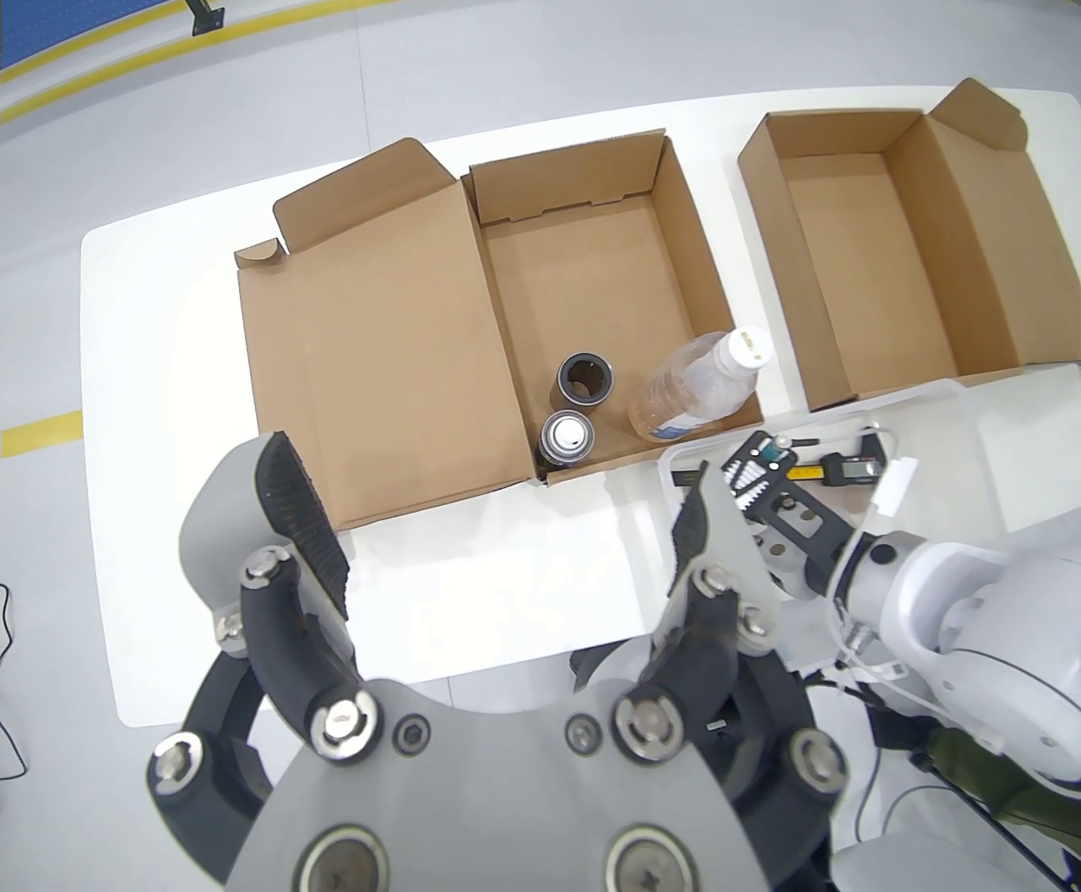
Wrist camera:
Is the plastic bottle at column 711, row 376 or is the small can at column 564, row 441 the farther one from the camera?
small can

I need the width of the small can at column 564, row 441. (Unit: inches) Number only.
1.8

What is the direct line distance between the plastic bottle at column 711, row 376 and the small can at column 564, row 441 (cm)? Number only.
11.7

